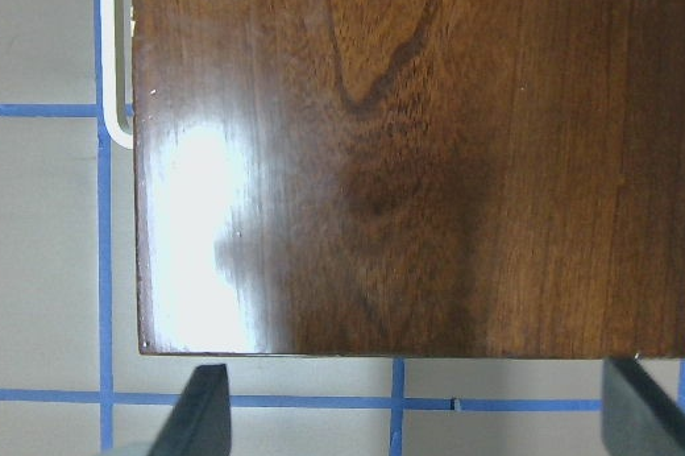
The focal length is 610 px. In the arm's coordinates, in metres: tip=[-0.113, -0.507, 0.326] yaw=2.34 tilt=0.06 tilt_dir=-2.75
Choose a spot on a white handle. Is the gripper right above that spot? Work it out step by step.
White handle: pixel (115, 123)
Spot straight below the gripper: (386, 264)
Gap right in the picture ≈ -0.142 m
Gap up in the picture ≈ 0.068 m
Picture right, in the arm's axes = (cos(yaw), sin(yaw)) = (cos(2.34), sin(2.34)) = (-0.696, 0.718)
Picture up, in the arm's axes = (-sin(yaw), cos(yaw)) = (-0.718, -0.696)
Move = gap right × picture right + gap up × picture up = -0.142 × (-0.696, 0.718) + 0.068 × (-0.718, -0.696) = (0.050, -0.149) m
New position = tip + move = (-0.113, -0.507) + (0.050, -0.149) = (-0.063, -0.656) m
Length of the move = √(0.050² + (-0.149)²) = 0.157 m
Lined up (within 0.02 m)? 0.157 ≥ 0.02, so no
